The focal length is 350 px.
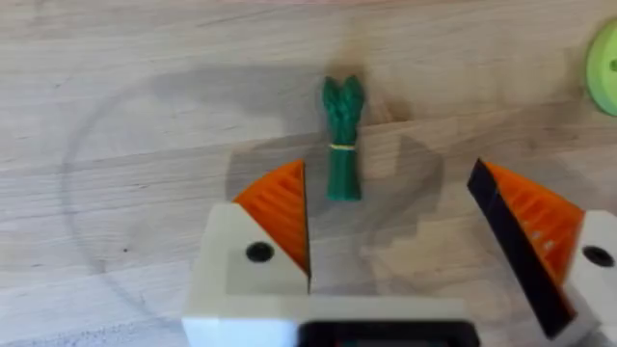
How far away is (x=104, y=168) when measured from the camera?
0.191 m

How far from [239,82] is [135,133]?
63 millimetres

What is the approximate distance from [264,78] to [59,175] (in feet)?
0.401

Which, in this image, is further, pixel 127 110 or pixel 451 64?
pixel 451 64

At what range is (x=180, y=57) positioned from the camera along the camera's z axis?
0.626ft

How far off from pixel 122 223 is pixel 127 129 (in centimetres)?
5.2

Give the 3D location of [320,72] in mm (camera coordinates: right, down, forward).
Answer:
(9, -60, 201)

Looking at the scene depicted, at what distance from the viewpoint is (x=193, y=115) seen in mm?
194

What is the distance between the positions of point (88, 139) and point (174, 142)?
1.74 inches

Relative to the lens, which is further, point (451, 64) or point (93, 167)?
point (451, 64)

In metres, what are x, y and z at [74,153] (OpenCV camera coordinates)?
(-0.124, -0.013, 0.188)

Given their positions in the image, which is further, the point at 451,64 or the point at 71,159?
the point at 451,64

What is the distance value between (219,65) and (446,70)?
0.438ft

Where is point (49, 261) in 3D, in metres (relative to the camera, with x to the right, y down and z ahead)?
(-0.139, 0.046, 0.191)

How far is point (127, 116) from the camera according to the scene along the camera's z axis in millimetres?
190

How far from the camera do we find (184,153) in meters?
0.195

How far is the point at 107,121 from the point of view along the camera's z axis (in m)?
0.189

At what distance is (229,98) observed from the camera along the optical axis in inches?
7.73

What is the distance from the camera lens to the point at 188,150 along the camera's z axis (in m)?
0.196

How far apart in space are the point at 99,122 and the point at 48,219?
5.9 cm

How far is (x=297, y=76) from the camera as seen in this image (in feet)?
0.656
